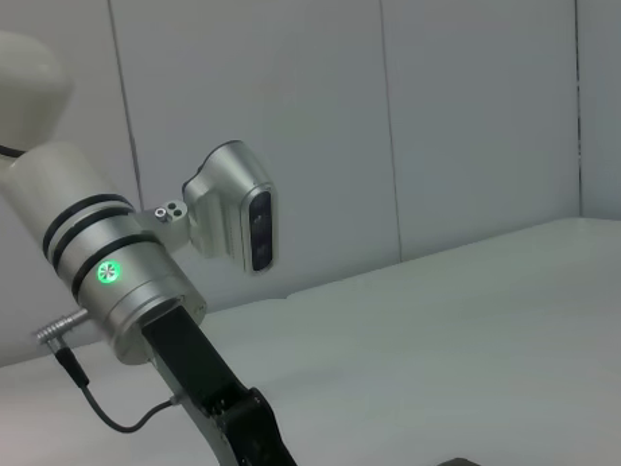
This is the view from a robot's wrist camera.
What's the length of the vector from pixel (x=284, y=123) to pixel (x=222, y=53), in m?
Roughly 0.121m in a straight line.
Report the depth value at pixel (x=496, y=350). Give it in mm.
Around 769mm.
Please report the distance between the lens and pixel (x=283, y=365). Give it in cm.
Approximately 80.2cm.
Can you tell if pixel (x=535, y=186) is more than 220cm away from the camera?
no
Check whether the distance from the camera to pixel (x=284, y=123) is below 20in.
no
